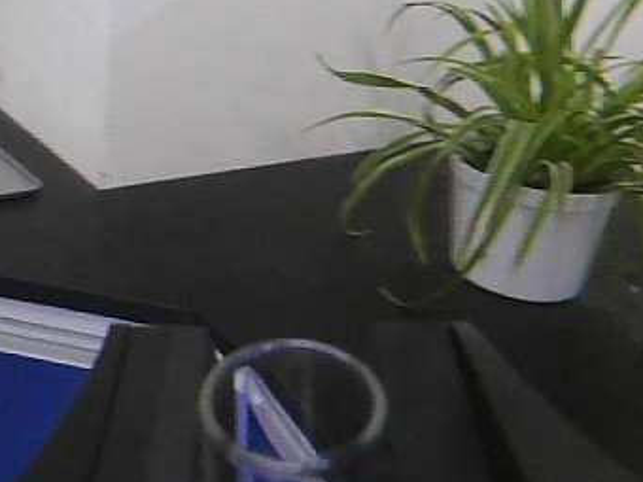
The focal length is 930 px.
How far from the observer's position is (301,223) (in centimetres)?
108.3

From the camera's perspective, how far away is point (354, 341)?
859 millimetres

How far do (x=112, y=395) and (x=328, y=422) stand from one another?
0.025 metres

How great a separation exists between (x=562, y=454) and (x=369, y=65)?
1.230 metres

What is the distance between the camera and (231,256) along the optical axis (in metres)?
0.987

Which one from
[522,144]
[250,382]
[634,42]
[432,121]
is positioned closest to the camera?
[250,382]

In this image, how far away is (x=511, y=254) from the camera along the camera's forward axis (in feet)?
3.153

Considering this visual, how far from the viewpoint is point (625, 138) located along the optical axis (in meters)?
0.911

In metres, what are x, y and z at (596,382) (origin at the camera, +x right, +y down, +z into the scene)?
(0.243, 0.124, 0.861)

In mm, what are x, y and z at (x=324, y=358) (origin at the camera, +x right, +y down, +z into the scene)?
(0, 14, 113)

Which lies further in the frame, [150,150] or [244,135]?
[244,135]

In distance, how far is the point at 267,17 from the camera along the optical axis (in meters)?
1.145

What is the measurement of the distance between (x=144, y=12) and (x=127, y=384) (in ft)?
3.220

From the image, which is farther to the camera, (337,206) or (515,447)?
(337,206)

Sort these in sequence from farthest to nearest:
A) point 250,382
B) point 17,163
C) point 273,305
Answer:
point 17,163, point 273,305, point 250,382

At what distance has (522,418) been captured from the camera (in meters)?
0.097

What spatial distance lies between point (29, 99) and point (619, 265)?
77.8 centimetres

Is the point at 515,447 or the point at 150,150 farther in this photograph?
the point at 150,150

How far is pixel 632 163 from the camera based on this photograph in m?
0.926

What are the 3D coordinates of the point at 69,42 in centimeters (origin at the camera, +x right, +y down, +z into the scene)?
(-30.5, -23.9, 109.8)

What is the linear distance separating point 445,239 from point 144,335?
3.227 feet

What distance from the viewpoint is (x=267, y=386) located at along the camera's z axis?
11.2 centimetres

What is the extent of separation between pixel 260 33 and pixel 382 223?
286 mm
